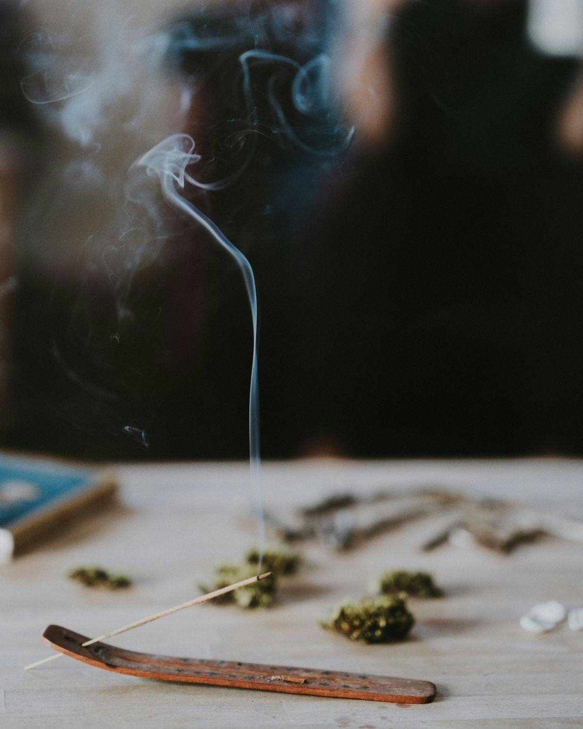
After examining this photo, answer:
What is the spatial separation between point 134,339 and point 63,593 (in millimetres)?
531

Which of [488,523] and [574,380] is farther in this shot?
[574,380]

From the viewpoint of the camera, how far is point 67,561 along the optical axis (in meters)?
0.92

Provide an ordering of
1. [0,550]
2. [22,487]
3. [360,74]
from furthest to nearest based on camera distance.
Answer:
[360,74]
[22,487]
[0,550]

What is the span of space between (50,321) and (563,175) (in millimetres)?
1020

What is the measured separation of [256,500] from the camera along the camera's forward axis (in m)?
1.22

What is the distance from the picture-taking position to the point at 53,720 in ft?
1.88

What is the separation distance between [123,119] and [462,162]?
0.63 metres

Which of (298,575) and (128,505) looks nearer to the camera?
(298,575)

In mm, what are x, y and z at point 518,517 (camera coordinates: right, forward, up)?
(355, 1106, -239)

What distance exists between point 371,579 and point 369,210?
2.33 feet

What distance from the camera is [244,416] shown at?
1.35 m

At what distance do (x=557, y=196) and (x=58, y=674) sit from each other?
1.21 m

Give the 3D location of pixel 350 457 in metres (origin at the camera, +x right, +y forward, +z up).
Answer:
(0.12, 1.40, -0.18)

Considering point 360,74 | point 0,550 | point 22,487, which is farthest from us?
point 360,74

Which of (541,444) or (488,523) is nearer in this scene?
(488,523)

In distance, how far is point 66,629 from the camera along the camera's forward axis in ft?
2.21

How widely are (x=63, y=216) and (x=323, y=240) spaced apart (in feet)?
1.54

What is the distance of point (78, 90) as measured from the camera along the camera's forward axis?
3.75ft

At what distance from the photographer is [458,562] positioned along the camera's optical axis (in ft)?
3.19

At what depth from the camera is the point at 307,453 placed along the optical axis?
139 cm

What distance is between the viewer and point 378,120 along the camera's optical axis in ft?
4.31

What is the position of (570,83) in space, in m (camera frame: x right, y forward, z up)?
(0.54, 1.36, 0.54)
